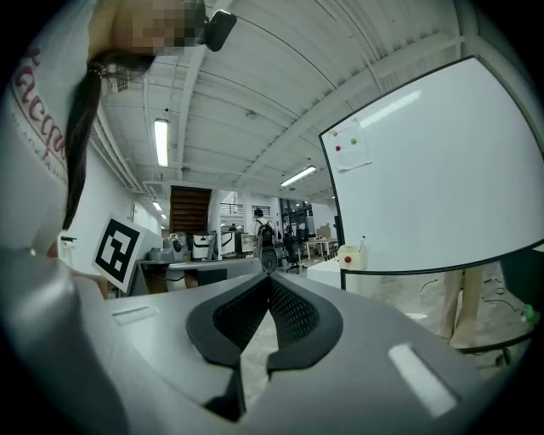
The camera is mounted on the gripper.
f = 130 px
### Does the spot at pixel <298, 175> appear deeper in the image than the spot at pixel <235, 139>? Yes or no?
Yes.

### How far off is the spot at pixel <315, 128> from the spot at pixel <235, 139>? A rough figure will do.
1.4 m.

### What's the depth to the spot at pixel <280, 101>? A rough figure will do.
1.4 m.

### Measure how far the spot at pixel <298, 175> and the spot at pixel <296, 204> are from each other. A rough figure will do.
1.3 m.

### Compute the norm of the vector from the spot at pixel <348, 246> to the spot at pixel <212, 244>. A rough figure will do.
3.5 m.

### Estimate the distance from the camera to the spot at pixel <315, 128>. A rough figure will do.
2.0 m.

